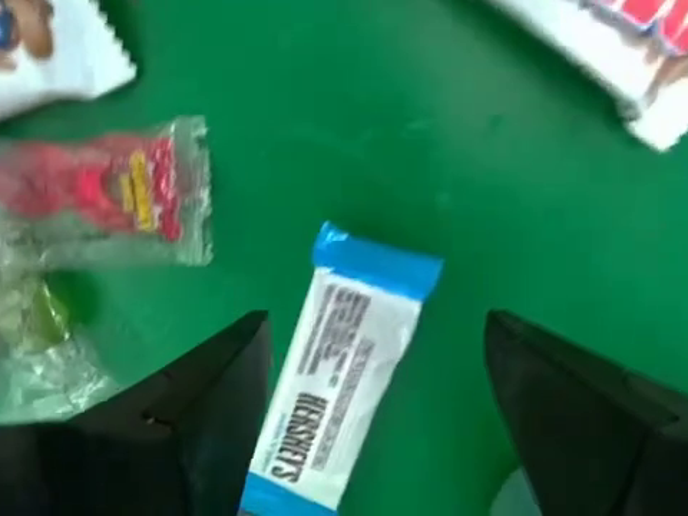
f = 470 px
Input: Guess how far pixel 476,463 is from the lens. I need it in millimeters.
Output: 142 millimeters.
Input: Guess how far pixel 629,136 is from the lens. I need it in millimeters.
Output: 115 millimeters.
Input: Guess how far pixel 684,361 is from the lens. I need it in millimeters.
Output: 130 millimeters.
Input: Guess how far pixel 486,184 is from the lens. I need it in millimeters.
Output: 120 millimeters.
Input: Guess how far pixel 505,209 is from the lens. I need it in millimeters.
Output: 121 millimeters.
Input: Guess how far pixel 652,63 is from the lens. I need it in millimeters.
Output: 99 millimeters.
